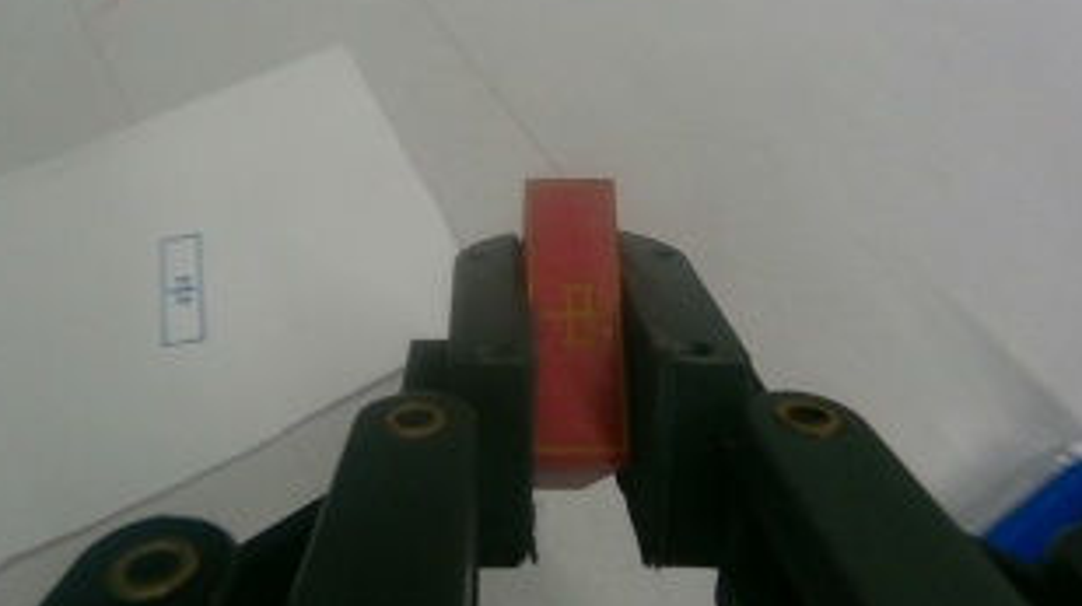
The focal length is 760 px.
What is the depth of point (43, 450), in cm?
16.8
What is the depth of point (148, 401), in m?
0.174
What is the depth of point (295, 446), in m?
0.169
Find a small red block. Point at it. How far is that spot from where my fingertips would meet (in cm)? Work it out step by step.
Where the fingertips would meet: pixel (556, 299), depth: about 11.2 cm
Small red block: pixel (572, 239), depth: about 9.5 cm
Ahead = object depth - fingertip depth = 9.5 - 11.2 = -1.7 cm
Right of the fingertips: about 0.1 cm
Down from the fingertips: about -0.8 cm
Total distance = sqrt(ahead^2 + right^2 + down^2) = sqrt((-1.7)^2 + 0.1^2 + (-0.8)^2) = 1.9 cm
